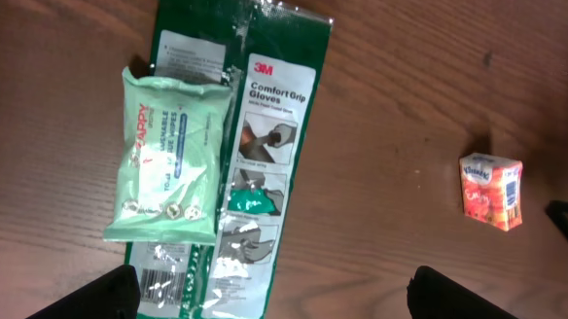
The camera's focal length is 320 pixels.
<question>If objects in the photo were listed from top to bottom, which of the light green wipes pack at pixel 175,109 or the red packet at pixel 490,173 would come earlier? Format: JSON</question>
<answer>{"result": "the light green wipes pack"}</answer>
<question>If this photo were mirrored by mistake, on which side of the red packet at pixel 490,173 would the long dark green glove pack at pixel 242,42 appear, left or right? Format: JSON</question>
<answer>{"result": "right"}</answer>
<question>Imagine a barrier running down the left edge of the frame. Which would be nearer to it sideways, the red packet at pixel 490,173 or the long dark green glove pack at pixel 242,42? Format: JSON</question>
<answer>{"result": "the long dark green glove pack"}</answer>
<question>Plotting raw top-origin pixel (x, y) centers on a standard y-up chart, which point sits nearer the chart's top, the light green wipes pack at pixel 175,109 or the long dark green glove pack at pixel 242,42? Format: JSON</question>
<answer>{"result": "the light green wipes pack"}</answer>
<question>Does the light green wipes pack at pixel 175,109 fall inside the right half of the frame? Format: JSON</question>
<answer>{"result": "no"}</answer>
